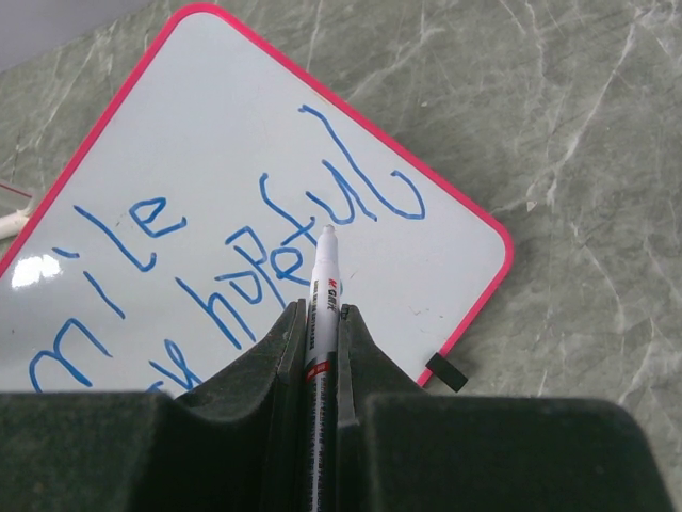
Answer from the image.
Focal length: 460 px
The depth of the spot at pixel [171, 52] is 29 cm.
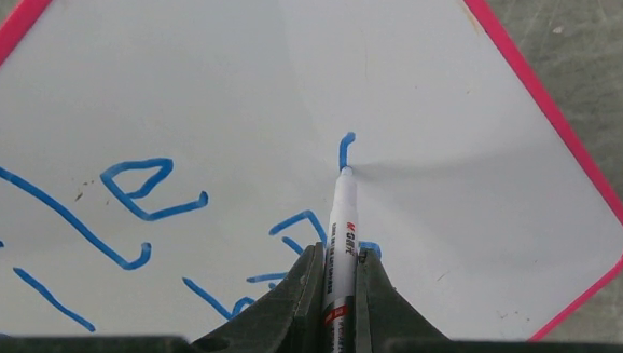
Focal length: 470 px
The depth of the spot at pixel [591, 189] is 20 cm.
